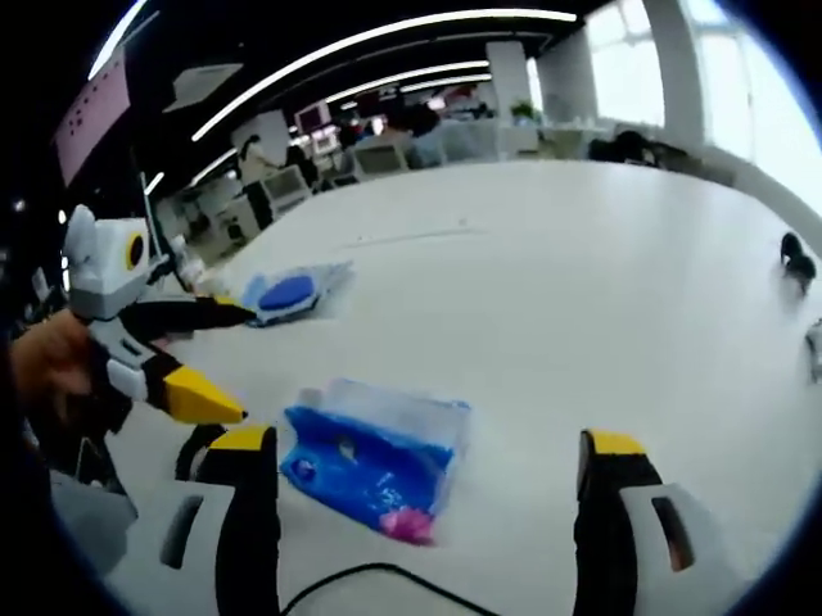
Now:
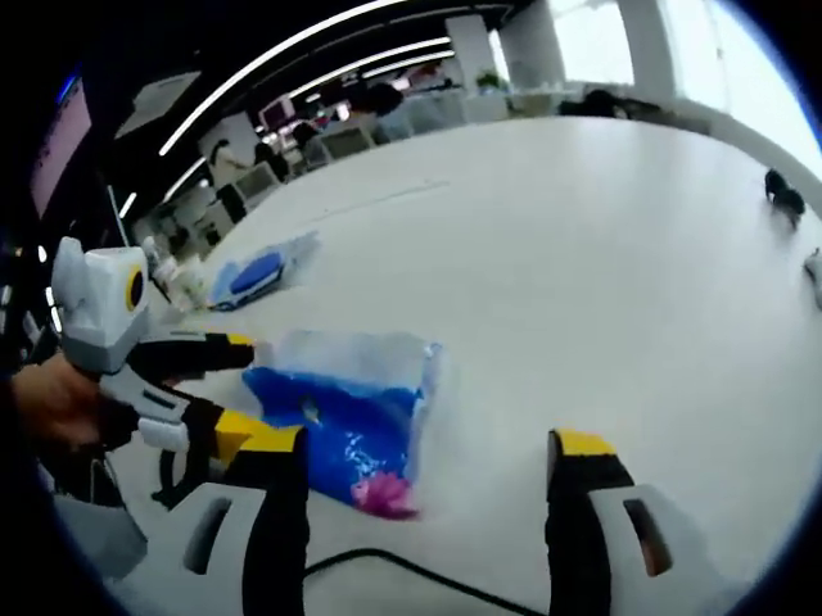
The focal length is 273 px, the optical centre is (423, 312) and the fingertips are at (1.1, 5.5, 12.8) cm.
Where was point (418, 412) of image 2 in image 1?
[451, 467]
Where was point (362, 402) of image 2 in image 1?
[401, 451]
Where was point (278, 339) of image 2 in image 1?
[323, 386]
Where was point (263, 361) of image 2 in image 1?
[309, 403]
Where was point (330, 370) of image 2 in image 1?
[371, 419]
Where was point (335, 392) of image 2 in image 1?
[375, 438]
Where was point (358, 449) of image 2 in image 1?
[390, 487]
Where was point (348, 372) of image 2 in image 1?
[387, 422]
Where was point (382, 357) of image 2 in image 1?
[422, 416]
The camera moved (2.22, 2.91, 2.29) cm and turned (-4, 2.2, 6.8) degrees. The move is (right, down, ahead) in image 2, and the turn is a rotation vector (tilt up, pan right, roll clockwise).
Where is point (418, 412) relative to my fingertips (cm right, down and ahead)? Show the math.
In image 1: (451, 467)
Lens distortion: too large to triangulate
Depth by eye: about 13.0 cm
Right of the camera: about -0.2 cm
Down from the camera: about 5.0 cm
From the fingertips = (right, down, depth) - fingertips = (-0.2, 5.0, 13.0) - (1.1, 5.5, 12.8) = (-1.3, -0.5, 0.2) cm
Between the fingers? yes
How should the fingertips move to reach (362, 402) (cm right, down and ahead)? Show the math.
In image 1: (401, 451)
Lens distortion: small
Corrected for the turn = (401, 451) rotated by (4, -2.2, -6.8) degrees = (406, 430)
Parallax in x = 406 - 362 = 44 px
Pixels from centre = 406 - 423 = -17 px
Depth = (focal length * move right - pixels from centre * move ahead) / parallax = (273 * 2.22 - (-17) * 2.29) / 44 = (606.06 - (-38.93)) / 44 = 644.99 / 44 = 14.7 cm
Right of the camera: about -3.5 cm
Down from the camera: about 5.1 cm
From the fingertips = (right, down, depth) - fingertips = (-3.5, 5.1, 14.7) - (1.1, 5.5, 12.8) = (-4.6, -0.4, 1.9) cm
Between the fingers? no
